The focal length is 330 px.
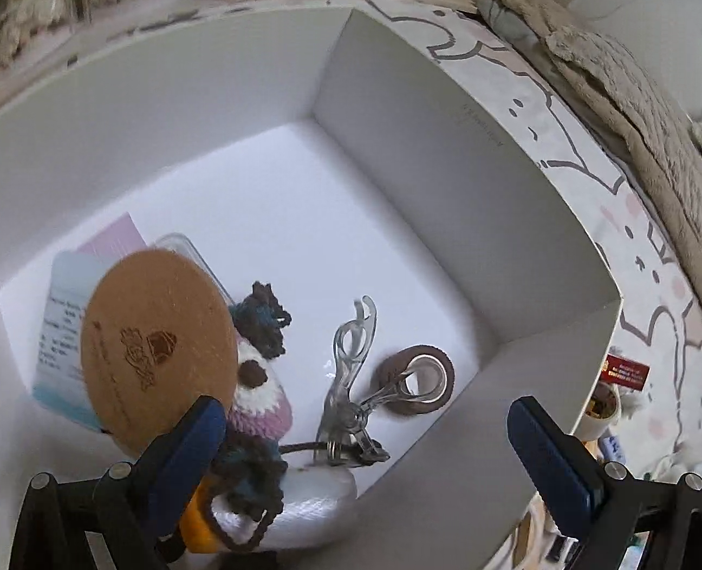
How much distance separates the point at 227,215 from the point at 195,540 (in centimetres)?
19.2

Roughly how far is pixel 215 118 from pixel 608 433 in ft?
1.327

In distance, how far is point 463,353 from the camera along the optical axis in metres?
0.230

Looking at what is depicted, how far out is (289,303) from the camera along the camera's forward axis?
0.204 m

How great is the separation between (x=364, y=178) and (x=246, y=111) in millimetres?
107

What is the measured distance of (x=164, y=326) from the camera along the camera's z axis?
0.423ft

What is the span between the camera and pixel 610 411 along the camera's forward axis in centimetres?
18.3

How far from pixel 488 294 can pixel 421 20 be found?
508 mm

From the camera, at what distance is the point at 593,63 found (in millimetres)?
417

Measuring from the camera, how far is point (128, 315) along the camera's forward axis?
13.3 cm

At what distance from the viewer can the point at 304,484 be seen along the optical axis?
0.138 m

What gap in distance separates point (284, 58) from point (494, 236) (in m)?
0.185

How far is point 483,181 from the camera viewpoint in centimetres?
18.5

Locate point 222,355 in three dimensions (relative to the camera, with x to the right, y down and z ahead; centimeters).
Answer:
(-5.2, 2.8, 12.5)

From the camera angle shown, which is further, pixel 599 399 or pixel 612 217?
pixel 612 217

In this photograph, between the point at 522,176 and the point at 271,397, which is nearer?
the point at 271,397

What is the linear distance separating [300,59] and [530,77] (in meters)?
0.514

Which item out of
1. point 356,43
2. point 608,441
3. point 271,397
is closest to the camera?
point 271,397

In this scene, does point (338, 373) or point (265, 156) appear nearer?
point (338, 373)

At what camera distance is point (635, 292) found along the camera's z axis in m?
0.329

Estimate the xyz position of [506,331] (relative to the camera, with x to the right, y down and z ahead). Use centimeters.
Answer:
(11.7, 3.4, 23.1)

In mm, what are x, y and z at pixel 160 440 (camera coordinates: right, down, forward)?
(-56, 44, 77)

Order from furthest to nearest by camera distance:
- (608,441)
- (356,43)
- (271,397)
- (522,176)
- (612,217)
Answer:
(612,217) → (608,441) → (356,43) → (522,176) → (271,397)
